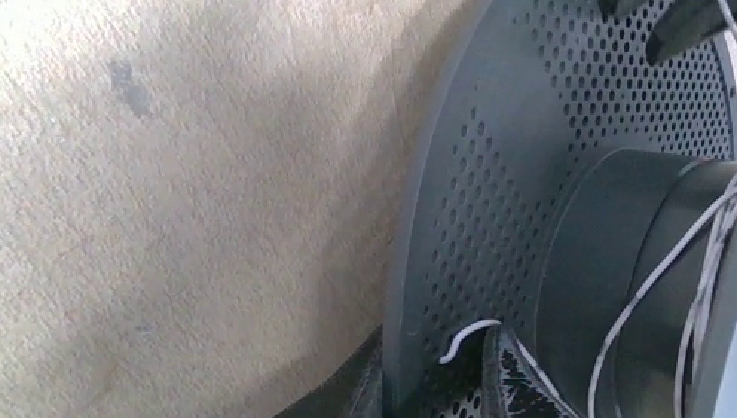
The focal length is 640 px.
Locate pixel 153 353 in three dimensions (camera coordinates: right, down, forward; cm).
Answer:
(-3.8, 2.6, 12.3)

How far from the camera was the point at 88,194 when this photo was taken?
11.3 cm

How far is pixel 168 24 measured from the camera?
116 millimetres

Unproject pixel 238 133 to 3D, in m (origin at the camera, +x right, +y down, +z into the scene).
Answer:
(-0.024, -0.014, 0.125)

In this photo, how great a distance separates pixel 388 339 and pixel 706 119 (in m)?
0.142

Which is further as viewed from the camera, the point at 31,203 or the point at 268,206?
the point at 268,206

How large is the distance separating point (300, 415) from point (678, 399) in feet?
0.305

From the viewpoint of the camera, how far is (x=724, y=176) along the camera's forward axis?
0.144 meters

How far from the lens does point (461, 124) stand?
0.429ft

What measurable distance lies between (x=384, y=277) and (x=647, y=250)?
0.063 metres

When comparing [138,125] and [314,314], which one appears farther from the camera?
[314,314]

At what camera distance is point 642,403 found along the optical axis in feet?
0.476

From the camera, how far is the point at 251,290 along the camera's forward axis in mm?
131

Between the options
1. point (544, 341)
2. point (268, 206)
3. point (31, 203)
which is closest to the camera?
point (31, 203)

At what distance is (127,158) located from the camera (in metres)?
0.115

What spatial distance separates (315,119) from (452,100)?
0.028 m

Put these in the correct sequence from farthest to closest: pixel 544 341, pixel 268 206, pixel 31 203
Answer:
pixel 544 341 → pixel 268 206 → pixel 31 203

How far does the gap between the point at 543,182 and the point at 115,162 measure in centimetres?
9.3

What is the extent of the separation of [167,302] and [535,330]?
8.7 centimetres

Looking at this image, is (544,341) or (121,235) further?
(544,341)

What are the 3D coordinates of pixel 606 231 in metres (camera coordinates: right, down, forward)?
(0.059, 0.005, 0.152)

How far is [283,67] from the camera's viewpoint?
0.420ft

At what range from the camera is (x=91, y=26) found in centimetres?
11.0
